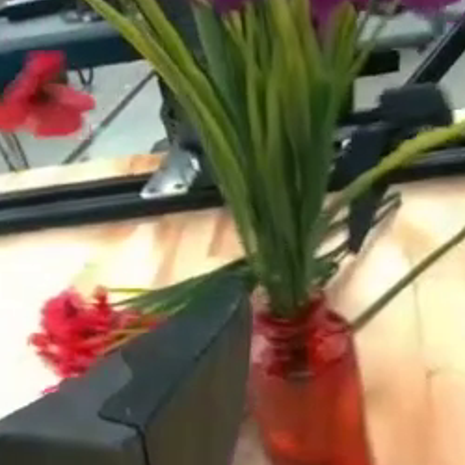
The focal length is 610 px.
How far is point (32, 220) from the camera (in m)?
0.66
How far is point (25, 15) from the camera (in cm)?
106.3
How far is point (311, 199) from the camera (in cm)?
22.1
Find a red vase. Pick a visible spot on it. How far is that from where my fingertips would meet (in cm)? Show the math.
Where the fingertips would meet: pixel (373, 302), depth ≈ 11.0 cm
Red vase: pixel (313, 397), depth ≈ 24.9 cm
Ahead = object depth - fingertip depth = 24.9 - 11.0 = 13.9 cm
Right of the fingertips ≈ -1.2 cm
Down from the fingertips ≈ 6.4 cm
Straight-line distance = sqrt(ahead^2 + right^2 + down^2) = sqrt(13.9^2 + (-1.2)^2 + 6.4^2) = 15.3 cm
